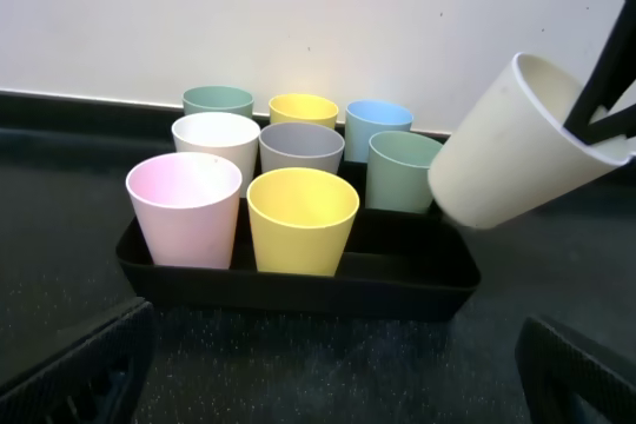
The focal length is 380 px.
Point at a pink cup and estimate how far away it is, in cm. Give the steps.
Position in the image: (181, 184)
Edges: (179, 266), (185, 152)
Span in pixels = √((185 - 179)² + (266 - 152)²) = 114 px
True span ≈ 8.3 cm
Distance from the camera = focal length × true span / span in pixels = 380 × 8.3 / 114 = 27.7 cm
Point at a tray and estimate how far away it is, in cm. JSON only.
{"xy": [412, 264], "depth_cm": 33.8}
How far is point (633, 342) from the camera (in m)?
0.296
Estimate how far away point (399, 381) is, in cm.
24.5
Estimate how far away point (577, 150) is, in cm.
16.5
